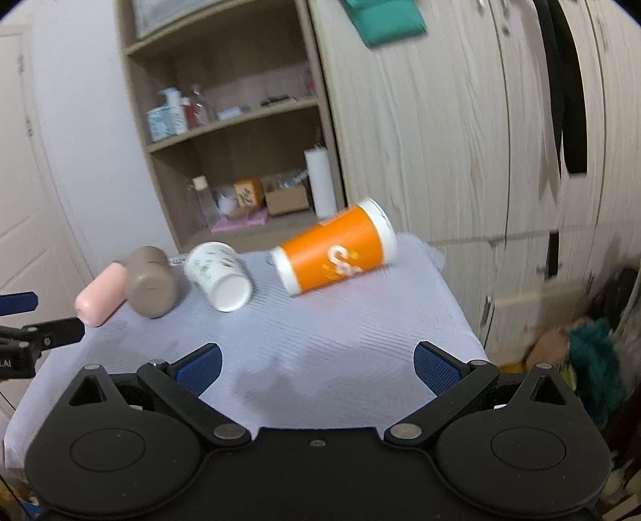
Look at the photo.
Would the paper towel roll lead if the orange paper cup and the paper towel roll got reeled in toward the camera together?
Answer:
No
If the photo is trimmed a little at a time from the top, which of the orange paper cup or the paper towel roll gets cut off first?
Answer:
The paper towel roll
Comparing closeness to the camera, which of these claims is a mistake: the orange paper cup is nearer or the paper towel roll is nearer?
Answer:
The paper towel roll is nearer
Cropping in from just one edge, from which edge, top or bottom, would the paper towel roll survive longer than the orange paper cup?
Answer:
Bottom
